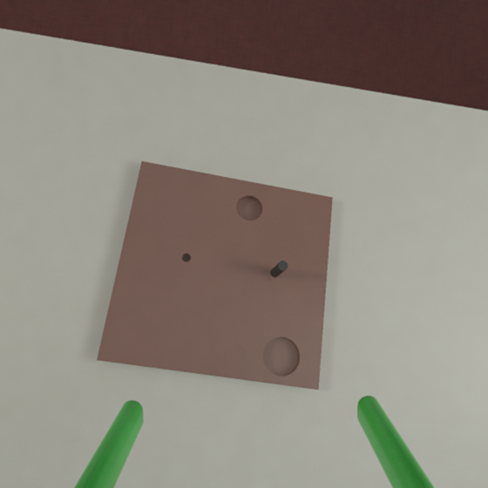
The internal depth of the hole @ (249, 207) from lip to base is 0.6 cm.
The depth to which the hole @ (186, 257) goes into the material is 0.5 cm.
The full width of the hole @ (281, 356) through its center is 2.6 cm.
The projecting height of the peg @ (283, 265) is 2.5 cm.
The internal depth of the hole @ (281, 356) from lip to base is 0.5 cm.
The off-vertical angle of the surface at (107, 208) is 90 degrees.
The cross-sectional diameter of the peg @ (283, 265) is 0.7 cm.
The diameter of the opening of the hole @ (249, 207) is 2.0 cm.
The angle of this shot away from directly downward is 18 degrees.
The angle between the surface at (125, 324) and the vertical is 90 degrees.
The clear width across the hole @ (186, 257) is 0.6 cm.
